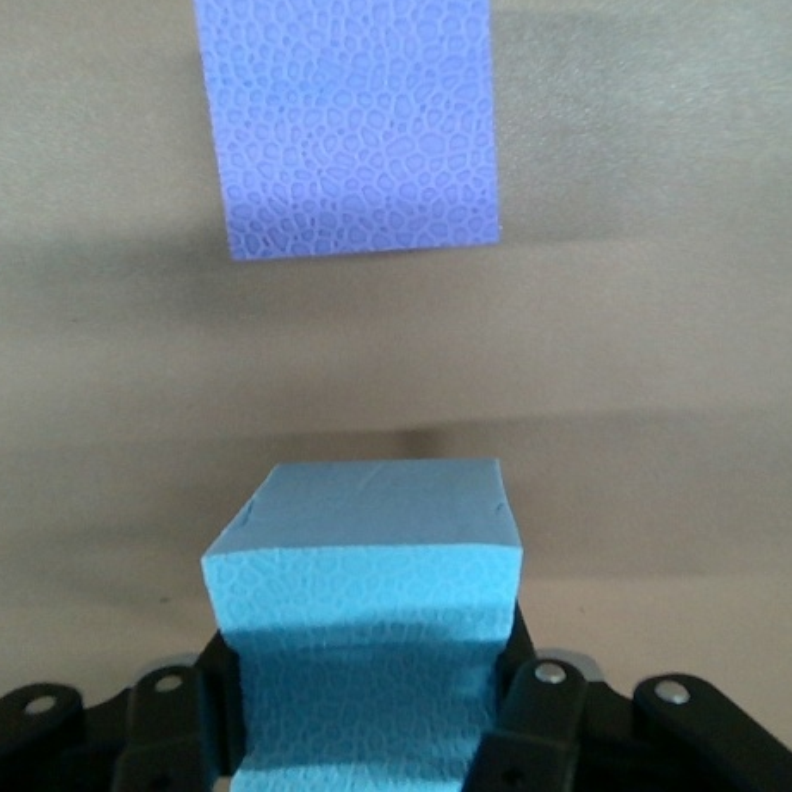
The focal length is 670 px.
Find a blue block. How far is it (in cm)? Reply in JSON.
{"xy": [364, 577], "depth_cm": 13.6}
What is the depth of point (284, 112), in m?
0.131
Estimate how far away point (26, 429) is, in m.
0.219
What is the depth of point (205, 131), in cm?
19.0
